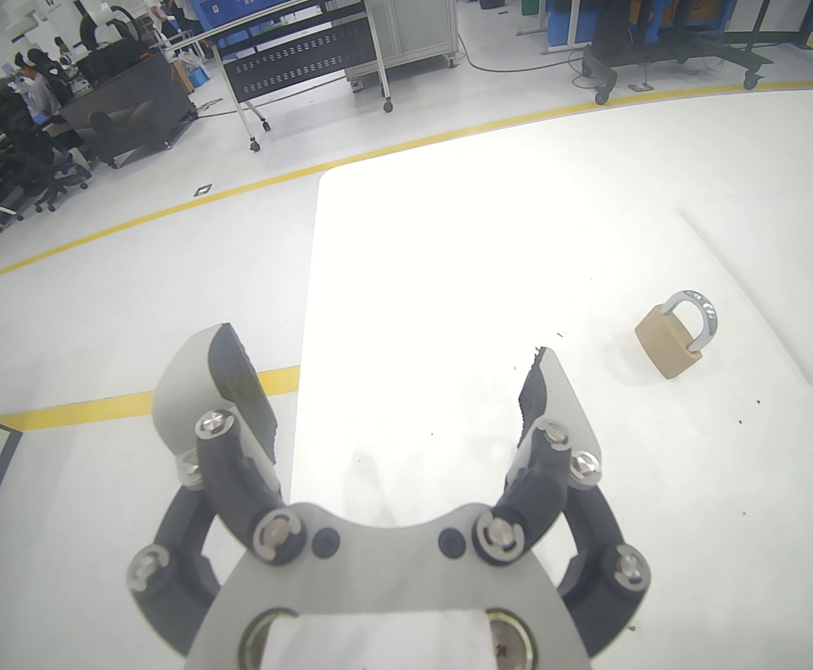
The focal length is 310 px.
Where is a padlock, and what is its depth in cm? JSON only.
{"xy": [664, 338], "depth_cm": 20.6}
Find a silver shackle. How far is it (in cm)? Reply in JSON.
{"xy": [684, 296], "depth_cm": 18.5}
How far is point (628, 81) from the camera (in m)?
1.835
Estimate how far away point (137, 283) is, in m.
1.623
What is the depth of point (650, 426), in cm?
20.0
